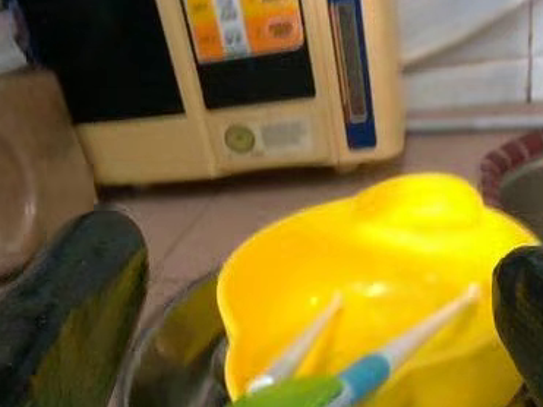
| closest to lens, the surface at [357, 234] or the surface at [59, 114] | surface at [357, 234] |
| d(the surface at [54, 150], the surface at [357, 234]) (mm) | 221 |
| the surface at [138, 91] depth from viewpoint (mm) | 390 |
